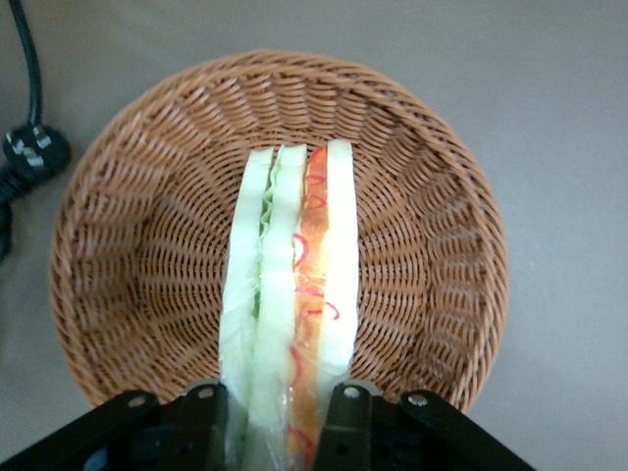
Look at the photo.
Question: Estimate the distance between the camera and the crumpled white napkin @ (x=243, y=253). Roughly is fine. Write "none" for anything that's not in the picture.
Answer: none

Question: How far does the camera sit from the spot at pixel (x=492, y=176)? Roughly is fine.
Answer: Maybe 29 centimeters.

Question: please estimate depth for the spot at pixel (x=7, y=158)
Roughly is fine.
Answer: Close to 26 centimeters.

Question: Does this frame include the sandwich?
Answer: yes

